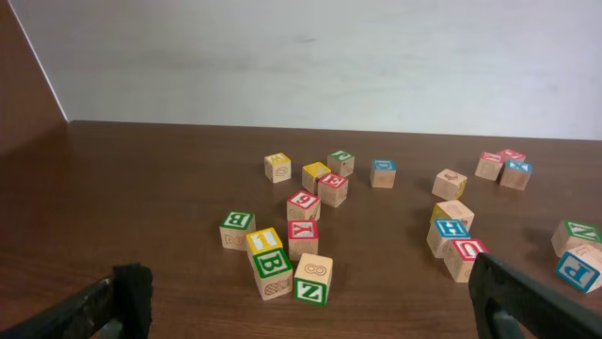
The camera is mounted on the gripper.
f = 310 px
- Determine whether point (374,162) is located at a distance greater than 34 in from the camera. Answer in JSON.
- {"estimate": false}
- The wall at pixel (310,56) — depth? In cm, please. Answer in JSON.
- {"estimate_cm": 55.5}
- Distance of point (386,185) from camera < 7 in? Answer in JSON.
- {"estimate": false}
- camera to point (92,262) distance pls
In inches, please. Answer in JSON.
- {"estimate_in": 12.6}
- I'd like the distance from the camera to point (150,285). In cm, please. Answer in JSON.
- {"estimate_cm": 9.0}
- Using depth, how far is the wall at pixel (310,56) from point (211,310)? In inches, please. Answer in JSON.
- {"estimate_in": 17.6}
